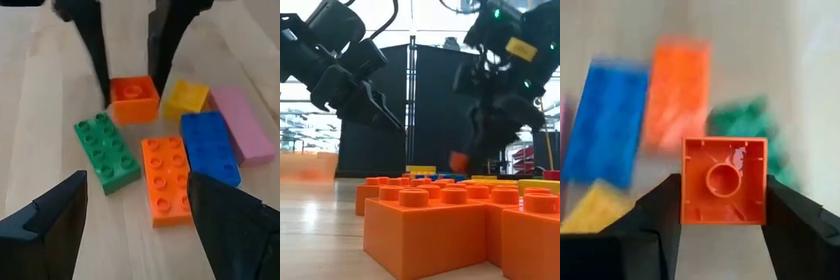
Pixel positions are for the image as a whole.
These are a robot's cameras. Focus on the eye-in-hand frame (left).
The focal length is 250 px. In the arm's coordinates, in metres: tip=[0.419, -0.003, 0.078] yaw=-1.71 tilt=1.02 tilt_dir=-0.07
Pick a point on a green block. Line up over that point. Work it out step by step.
Green block: at (107, 152)
Spot straight below the gripper: (143, 243)
Gap right in the image ≈ -0.023 m
Gap up in the image ≈ 0.062 m
Image right, in the arm's axes = (cos(yaw), sin(yaw)) = (cos(-1.71), sin(-1.71)) = (-0.139, -0.990)
Image up, in the arm's axes = (-sin(yaw), cos(yaw)) = (0.990, -0.139)
Move = gap right × image right + gap up × image up = -0.023 × (-0.139, -0.990) + 0.062 × (0.990, -0.139) = (0.065, 0.014) m
Goal = tip + move = (0.419, -0.003) + (0.065, 0.014) = (0.484, 0.011) m
Distance to move = √(0.065² + 0.014²) = 0.066 m
Lined up already (within 0.02 m)? 0.066 ≥ 0.02, so no
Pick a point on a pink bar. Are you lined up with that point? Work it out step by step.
Pink bar: at (243, 124)
Spot straight below the gripper: (143, 243)
Gap right in the image ≈ 0.086 m
Gap up in the image ≈ 0.085 m
Image right, in the arm's axes = (cos(yaw), sin(yaw)) = (cos(-1.71), sin(-1.71)) = (-0.139, -0.990)
Image up, in the arm's axes = (-sin(yaw), cos(yaw)) = (0.990, -0.139)
Move = gap right × image right + gap up × image up = 0.086 × (-0.139, -0.990) + 0.085 × (0.990, -0.139) = (0.072, -0.097) m
Goal = tip + move = (0.419, -0.003) + (0.072, -0.097) = (0.491, -0.100) m
Distance to move = √(0.072² + (-0.097)²) = 0.121 m
Lined up (within 0.02 m)? 0.121 ≥ 0.02, so no
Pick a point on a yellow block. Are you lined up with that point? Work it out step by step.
Yellow block: at (185, 99)
Spot straight below the gripper: (143, 243)
Gap right in the image ≈ 0.045 m
Gap up in the image ≈ 0.112 m
Image right, in the arm's axes = (cos(yaw), sin(yaw)) = (cos(-1.71), sin(-1.71)) = (-0.139, -0.990)
Image up, in the arm's axes = (-sin(yaw), cos(yaw)) = (0.990, -0.139)
Move = gap right × image right + gap up × image up = 0.045 × (-0.139, -0.990) + 0.112 × (0.990, -0.139) = (0.105, -0.060) m
Goal = tip + move = (0.419, -0.003) + (0.105, -0.060) = (0.524, -0.063) m
Distance to move = √(0.105² + (-0.060)²) = 0.121 m
Lined up (within 0.02 m)? 0.121 ≥ 0.02, so no
